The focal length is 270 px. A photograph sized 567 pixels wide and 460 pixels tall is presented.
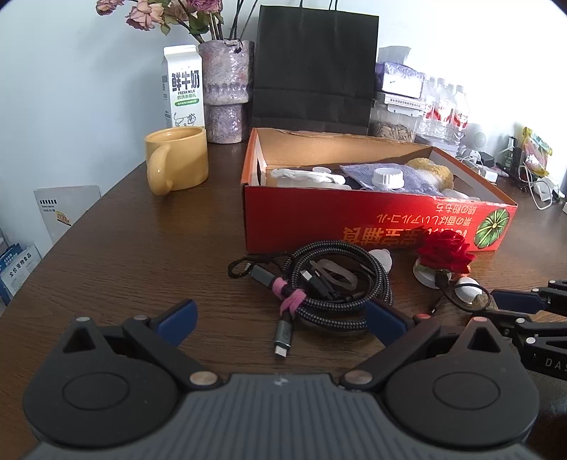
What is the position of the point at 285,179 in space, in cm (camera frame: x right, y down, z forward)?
(0.3, -6.0, 27.9)

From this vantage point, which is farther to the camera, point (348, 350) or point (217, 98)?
point (217, 98)

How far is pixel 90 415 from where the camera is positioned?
0.036 meters

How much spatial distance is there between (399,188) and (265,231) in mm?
179

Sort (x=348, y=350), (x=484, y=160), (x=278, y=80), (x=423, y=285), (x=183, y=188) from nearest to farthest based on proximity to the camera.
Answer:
(x=348, y=350) → (x=423, y=285) → (x=183, y=188) → (x=278, y=80) → (x=484, y=160)

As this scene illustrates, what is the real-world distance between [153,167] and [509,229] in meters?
0.547

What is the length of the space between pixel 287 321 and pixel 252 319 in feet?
0.093

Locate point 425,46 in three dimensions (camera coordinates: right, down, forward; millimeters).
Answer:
(378, -500, 487)

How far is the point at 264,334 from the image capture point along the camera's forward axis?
178mm

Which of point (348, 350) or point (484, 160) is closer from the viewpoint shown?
point (348, 350)

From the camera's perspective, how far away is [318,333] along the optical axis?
18.1cm

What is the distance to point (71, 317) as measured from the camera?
0.546 ft

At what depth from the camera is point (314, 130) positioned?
54.3 cm

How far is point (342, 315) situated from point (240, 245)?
123mm

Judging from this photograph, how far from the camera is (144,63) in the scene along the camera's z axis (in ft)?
1.747

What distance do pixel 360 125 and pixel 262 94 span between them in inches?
8.69

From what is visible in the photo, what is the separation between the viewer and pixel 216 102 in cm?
49.7

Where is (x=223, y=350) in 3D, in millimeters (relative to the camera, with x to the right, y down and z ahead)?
(-39, 77, 165)

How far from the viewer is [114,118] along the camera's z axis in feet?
2.019

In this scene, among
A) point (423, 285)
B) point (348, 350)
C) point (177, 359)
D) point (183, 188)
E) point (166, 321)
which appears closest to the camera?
point (177, 359)

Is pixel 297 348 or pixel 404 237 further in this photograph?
pixel 404 237

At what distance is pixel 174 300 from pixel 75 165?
0.858 metres

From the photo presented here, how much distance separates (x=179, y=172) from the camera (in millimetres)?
344
